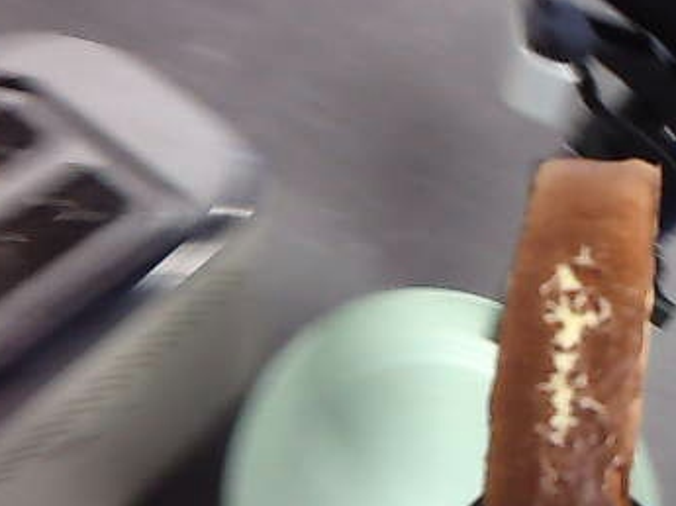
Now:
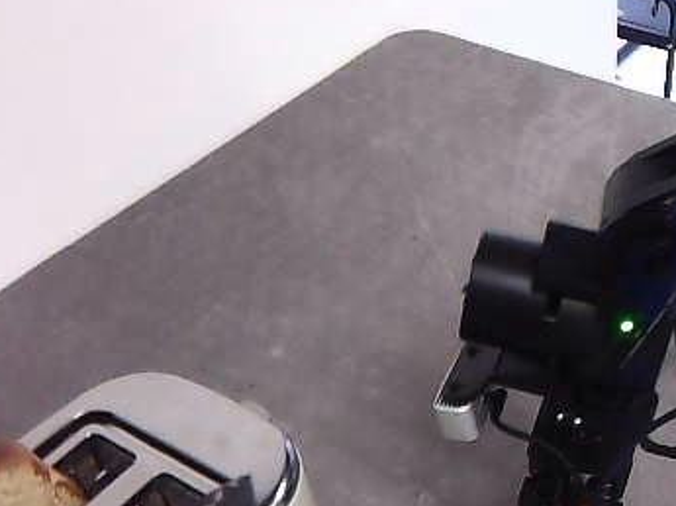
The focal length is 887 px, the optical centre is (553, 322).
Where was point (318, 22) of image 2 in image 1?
out of view
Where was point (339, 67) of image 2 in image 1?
out of view
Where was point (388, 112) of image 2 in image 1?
out of view
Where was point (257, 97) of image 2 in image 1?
out of view
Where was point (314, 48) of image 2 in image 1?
out of view
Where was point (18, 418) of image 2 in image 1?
out of view
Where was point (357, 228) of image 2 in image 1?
out of view
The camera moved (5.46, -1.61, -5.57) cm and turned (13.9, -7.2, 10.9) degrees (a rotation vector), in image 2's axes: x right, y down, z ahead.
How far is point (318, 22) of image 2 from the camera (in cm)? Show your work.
Match in image 1: out of view, so can't triangulate
Estimated depth: about 106.7 cm
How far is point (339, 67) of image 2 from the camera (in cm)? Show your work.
Match in image 1: out of view, so can't triangulate
Estimated depth: about 111.8 cm
